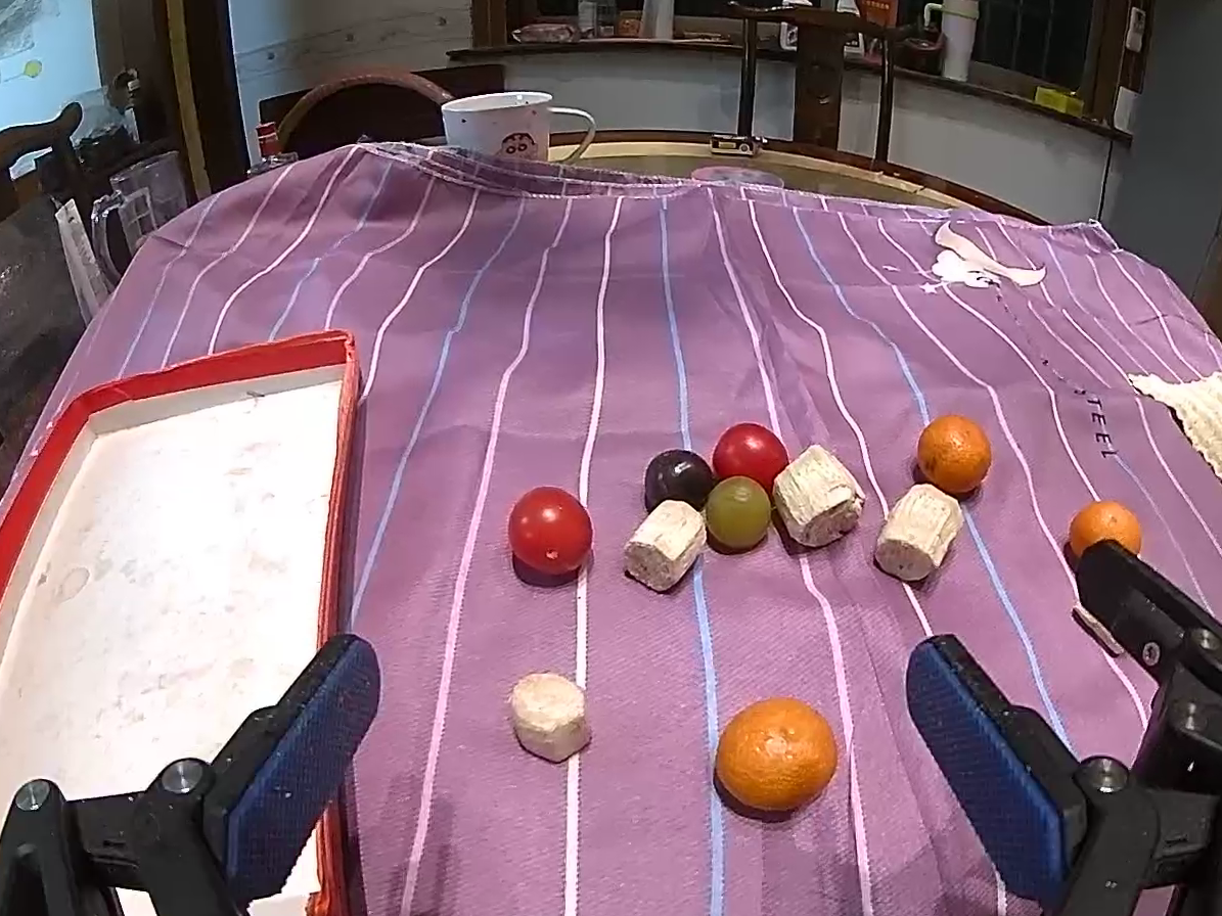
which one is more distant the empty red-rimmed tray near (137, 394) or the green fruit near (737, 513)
That's the empty red-rimmed tray.

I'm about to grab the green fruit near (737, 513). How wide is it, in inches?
About 1.0 in across.

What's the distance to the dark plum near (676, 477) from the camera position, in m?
It's about 0.246 m away.

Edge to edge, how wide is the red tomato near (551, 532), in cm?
Looks like 3.0 cm.

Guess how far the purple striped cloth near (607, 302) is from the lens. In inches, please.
About 15.2 in.

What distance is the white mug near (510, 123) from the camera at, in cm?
About 47.8 cm.

